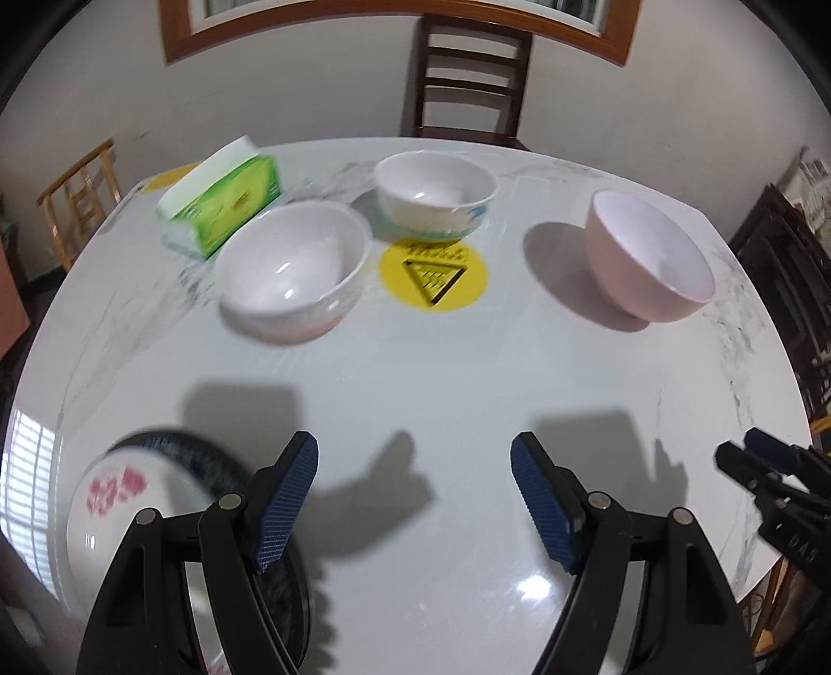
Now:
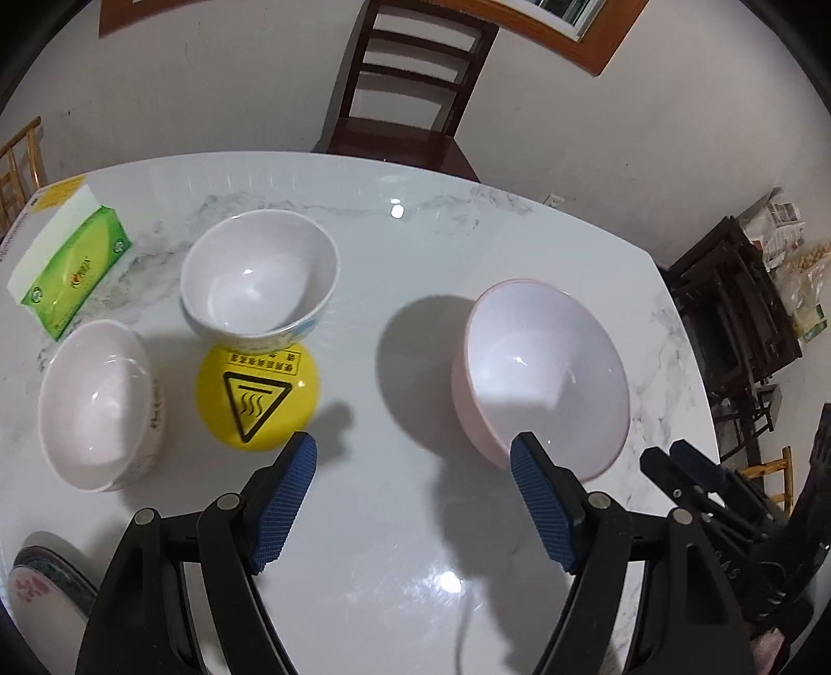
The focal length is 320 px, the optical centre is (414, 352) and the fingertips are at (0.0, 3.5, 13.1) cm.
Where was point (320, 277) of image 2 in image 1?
[474, 192]
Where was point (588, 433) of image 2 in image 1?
[689, 295]
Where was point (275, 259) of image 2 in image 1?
[432, 188]
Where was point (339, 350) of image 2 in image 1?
[495, 249]
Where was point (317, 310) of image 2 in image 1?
[487, 200]
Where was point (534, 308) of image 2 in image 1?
[631, 214]
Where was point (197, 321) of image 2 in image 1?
[402, 200]
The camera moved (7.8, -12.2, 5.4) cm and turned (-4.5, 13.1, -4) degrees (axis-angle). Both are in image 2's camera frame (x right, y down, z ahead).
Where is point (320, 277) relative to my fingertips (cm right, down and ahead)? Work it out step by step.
Match in image 1: (474, 192)
Lens distortion: too large to triangulate
Depth by eye ≈ 22.8 cm
Right of the camera ≈ -7.1 cm
Down from the camera ≈ -5.6 cm
From the fingertips = (right, down, depth) − fingertips = (-7.1, -5.6, 22.8) − (0.0, 3.5, 13.1) = (-7.1, -9.1, 9.7) cm
If I closed now, would that point be between the fingertips? no
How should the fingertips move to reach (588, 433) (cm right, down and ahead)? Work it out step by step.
Match in image 1: (689, 295)
Lens distortion: too large to triangulate
Depth by eye ≈ 22.7 cm
Right of the camera ≈ 14.2 cm
Down from the camera ≈ 6.6 cm
From the fingertips = (right, down, depth) − fingertips = (14.2, 6.6, 22.7) − (0.0, 3.5, 13.1) = (14.2, 3.1, 9.6) cm
If I closed now, would that point be between the fingertips? no
